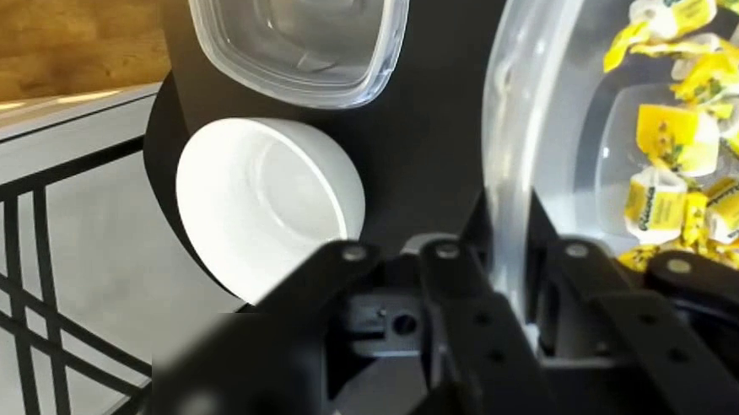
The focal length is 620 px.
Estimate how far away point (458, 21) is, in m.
0.414
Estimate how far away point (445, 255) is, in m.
0.127
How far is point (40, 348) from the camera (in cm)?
95.6
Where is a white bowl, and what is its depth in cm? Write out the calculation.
Position in the image: (268, 198)
Endpoints: (190, 239), (338, 145)
Span in the image = √((338 − 190)² + (239 − 145)²) = 175 px
True span ≈ 14.4 cm
Depth = focal length × true span ÷ span in the image = 620 × 14.4 ÷ 175 = 51.0 cm
